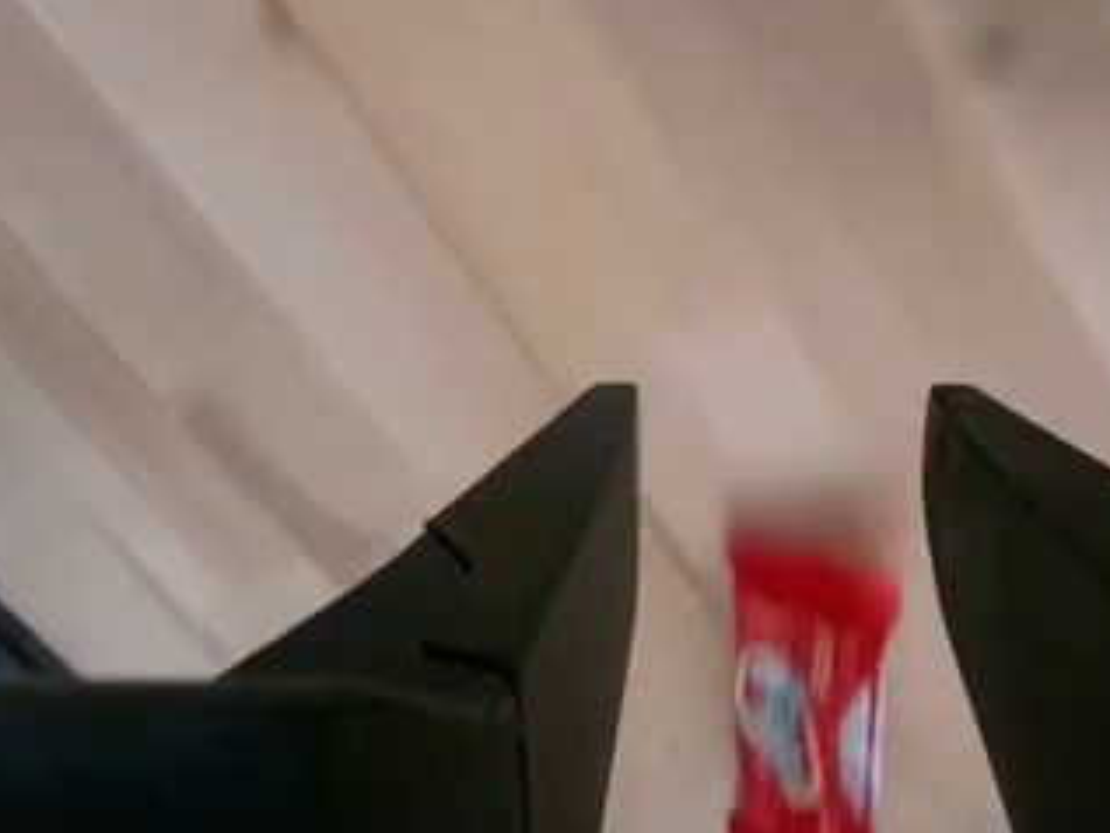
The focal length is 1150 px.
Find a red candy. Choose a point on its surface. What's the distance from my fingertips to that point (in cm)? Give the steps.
Where the fingertips would meet: pixel (815, 450), depth: about 10.9 cm
Red candy: pixel (810, 687), depth: about 22.6 cm
Ahead = object depth - fingertip depth = 22.6 - 10.9 = 11.7 cm
Right of the fingertips: about 1.0 cm
Down from the fingertips: about 6.7 cm
Total distance = sqrt(ahead^2 + right^2 + down^2) = sqrt(11.7^2 + 1.0^2 + 6.7^2) = 13.5 cm
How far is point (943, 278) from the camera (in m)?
0.195
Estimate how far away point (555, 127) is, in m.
0.197
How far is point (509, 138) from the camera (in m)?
0.200
